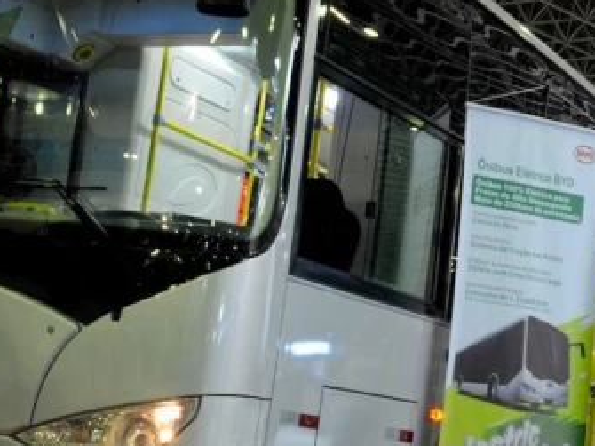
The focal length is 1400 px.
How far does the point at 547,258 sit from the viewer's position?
625 cm

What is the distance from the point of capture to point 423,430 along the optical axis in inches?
234

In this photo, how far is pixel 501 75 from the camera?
664 cm

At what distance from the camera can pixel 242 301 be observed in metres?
4.61

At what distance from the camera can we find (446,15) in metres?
6.14

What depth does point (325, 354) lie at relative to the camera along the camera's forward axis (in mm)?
5111

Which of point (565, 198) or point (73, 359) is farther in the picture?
point (565, 198)

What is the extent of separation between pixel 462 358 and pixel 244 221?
5.26 feet

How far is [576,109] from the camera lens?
299 inches

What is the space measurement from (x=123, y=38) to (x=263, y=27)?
19.7 inches

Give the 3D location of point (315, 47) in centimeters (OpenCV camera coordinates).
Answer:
(6, -62, 494)

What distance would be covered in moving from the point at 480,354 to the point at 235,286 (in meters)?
1.71

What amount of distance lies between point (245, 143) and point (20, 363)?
42.2 inches

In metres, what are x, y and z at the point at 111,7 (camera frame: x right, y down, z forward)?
(-0.66, -0.77, 4.94)

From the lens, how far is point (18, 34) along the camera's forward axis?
16.6 feet

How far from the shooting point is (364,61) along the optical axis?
5354 millimetres

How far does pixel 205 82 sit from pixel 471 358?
183 centimetres

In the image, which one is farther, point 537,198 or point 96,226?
point 537,198

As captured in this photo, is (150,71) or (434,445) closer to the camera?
(150,71)

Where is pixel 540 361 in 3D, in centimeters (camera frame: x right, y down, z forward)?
(105, 60, 624)

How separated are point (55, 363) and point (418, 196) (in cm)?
191
